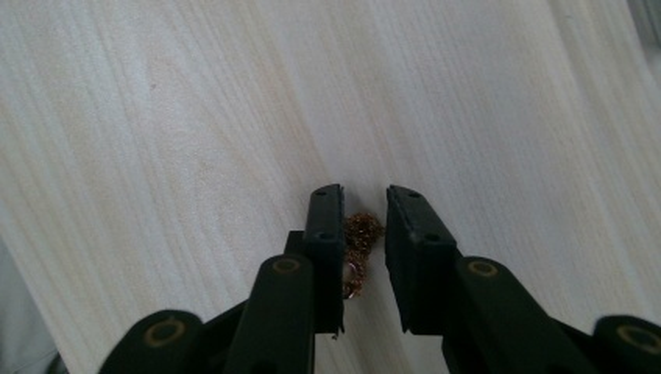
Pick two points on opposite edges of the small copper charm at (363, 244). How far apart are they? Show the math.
Actual span ≈ 2.4 cm
Endpoints: (362, 284), (364, 214)
Apparent span = √((364 − 362)² + (284 − 214)²) = 70 px
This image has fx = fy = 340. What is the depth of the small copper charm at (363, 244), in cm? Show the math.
Distance from the camera = focal length × actual span ÷ apparent span = 340 × 2.4 ÷ 70 = 11.7 cm
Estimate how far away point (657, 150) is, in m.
0.115
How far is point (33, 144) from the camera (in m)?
0.109
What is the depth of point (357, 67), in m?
0.110
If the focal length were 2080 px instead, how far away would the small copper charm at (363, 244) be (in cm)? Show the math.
Distance from the camera = focal length × actual span ÷ apparent span = 2080 × 2.4 ÷ 70 = 71.3 cm
